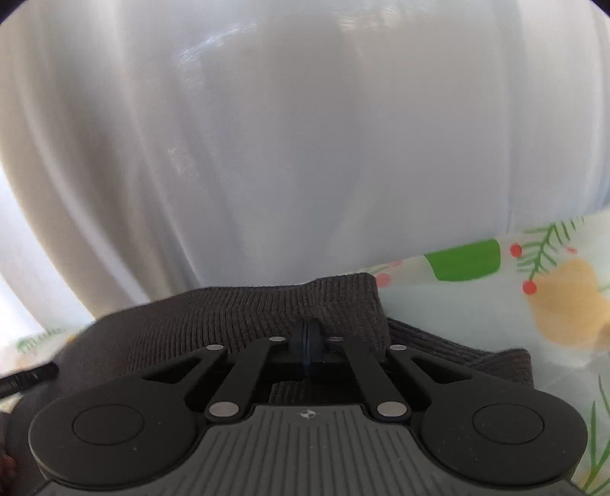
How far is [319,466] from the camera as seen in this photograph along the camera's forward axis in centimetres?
4.1

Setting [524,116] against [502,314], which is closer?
[502,314]

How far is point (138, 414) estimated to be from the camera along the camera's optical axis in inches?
1.89

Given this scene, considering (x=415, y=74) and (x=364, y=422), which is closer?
(x=364, y=422)

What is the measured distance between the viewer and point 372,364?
7.8 cm

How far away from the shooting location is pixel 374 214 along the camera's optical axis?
24.5cm

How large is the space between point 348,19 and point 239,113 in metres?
0.111

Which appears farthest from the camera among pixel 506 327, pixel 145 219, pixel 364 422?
pixel 145 219

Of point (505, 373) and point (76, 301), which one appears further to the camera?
point (76, 301)

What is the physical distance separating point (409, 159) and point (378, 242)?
0.268 feet

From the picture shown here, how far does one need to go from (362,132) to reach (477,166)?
11.5 cm

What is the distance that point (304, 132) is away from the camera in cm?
20.2

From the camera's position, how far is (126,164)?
7.84 inches

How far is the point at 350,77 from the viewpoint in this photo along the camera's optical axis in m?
0.179

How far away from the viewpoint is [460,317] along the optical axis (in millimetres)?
148

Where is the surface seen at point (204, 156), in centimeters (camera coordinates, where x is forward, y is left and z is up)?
(20.6, 8.1, 8.0)

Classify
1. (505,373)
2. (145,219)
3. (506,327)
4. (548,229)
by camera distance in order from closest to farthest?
(505,373), (506,327), (548,229), (145,219)

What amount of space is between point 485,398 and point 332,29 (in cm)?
22.5

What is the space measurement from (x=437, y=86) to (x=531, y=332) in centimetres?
19.0

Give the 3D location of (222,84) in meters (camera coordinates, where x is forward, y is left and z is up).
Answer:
(0.175, 0.062, 0.127)

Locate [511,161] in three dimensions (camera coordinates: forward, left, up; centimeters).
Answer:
(21.2, -19.8, 9.3)

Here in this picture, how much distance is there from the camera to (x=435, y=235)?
257mm

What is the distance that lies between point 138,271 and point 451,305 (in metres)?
0.278
